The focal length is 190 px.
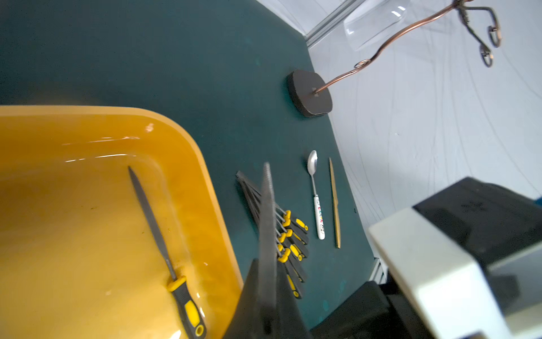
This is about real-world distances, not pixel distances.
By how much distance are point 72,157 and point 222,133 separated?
0.535 ft

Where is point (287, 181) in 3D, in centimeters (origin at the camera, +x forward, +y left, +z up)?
(36.9, -3.7, -3.0)

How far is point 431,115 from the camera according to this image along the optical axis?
1.569ft

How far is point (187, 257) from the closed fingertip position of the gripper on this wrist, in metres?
0.142

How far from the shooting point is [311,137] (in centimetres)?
48.4

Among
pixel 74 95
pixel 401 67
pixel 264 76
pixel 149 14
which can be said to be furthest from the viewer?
pixel 401 67

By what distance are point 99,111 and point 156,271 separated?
0.139m

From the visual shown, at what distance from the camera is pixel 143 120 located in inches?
6.08

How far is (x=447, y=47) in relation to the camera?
0.448 m

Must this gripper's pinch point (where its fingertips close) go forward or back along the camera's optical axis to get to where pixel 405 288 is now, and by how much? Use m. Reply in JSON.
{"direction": "back", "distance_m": 0.035}

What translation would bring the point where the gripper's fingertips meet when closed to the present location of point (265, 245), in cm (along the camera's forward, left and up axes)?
(-1.5, 0.2, 1.8)

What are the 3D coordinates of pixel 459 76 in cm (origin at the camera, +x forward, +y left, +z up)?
(44.0, -44.5, 19.1)

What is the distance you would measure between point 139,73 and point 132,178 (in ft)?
0.395

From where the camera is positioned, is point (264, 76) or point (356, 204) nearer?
point (264, 76)

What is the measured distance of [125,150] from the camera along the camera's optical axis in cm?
18.2

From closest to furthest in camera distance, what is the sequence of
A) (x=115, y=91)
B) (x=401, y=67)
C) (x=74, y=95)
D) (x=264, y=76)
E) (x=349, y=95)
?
(x=74, y=95)
(x=115, y=91)
(x=264, y=76)
(x=401, y=67)
(x=349, y=95)

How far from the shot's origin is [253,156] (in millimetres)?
319

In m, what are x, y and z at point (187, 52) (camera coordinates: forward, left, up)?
(0.278, 0.120, 0.153)

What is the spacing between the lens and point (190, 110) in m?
0.257

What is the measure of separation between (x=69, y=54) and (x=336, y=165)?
544mm

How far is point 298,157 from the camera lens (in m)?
0.418

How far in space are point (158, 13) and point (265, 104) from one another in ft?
0.675

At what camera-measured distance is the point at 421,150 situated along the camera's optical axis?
19.58 inches

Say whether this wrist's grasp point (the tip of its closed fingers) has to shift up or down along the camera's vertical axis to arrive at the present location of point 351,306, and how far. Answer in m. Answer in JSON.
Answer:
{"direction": "down", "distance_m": 0.040}

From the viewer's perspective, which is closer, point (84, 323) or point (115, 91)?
point (84, 323)

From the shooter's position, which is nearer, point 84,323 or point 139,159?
point 84,323

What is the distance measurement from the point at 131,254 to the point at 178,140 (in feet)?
0.344
